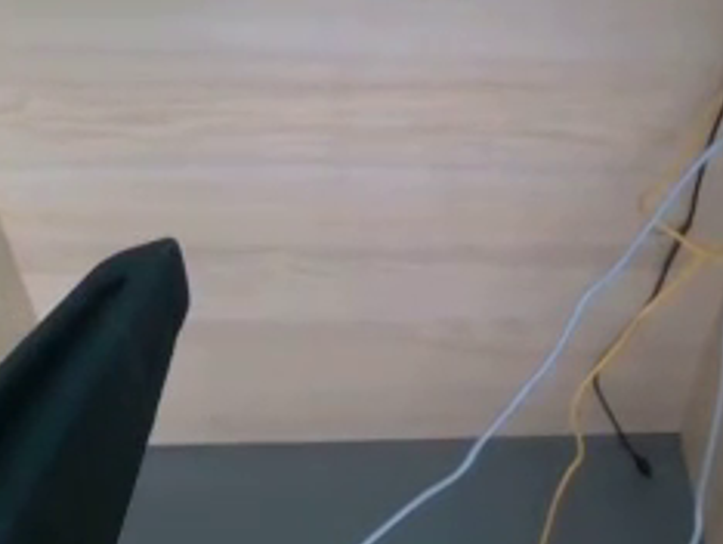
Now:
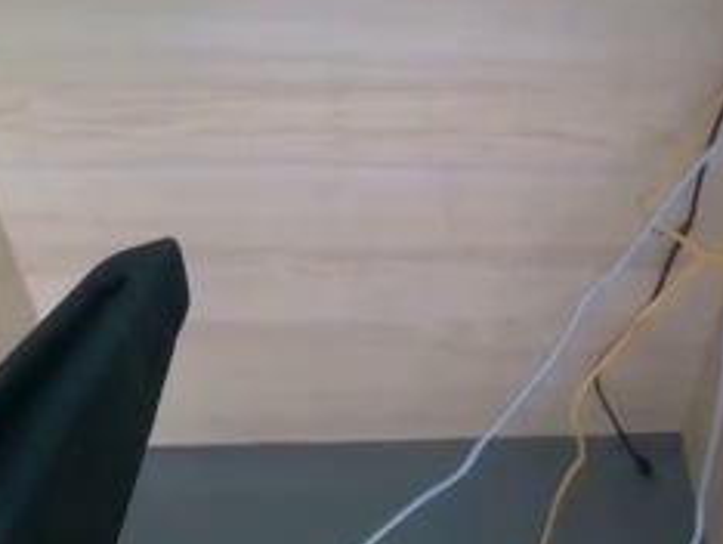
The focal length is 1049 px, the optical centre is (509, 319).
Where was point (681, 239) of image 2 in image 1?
[680, 239]
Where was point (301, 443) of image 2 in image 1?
[300, 442]
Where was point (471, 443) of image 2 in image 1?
[469, 443]
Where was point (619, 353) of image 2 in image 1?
[618, 353]
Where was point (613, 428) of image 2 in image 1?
[611, 427]
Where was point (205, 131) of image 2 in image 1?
[204, 130]
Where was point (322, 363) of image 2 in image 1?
[321, 362]
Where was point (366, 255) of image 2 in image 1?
[365, 254]
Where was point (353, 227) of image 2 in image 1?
[353, 226]
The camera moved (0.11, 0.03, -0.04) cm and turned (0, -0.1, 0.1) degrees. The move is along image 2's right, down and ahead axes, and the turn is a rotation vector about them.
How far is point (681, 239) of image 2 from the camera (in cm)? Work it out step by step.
In image 1: (680, 239)
Lens distortion: small
Without the rotation = (680, 239) rotated by (0, 0.1, -0.1) degrees = (682, 239)
Shift in x = 682 - 681 = 1 px, too small to triangulate
Estimated depth: about 105.4 cm
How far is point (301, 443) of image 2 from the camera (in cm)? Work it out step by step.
In image 1: (300, 442)
Lens distortion: small
Without the rotation = (300, 442) rotated by (0, 0.1, -0.1) degrees = (302, 442)
Shift in x = 302 - 301 = 1 px, too small to triangulate
Estimated depth: about 124.7 cm
